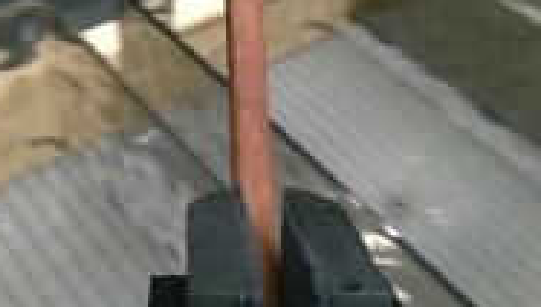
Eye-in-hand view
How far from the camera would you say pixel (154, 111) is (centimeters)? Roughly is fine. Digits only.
21
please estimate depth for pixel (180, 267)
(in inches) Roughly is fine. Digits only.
10
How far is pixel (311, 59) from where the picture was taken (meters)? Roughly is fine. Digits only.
0.37
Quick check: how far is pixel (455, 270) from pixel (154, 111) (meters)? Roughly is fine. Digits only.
0.16
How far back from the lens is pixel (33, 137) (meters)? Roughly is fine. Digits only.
0.28
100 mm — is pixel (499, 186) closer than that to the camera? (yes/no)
no
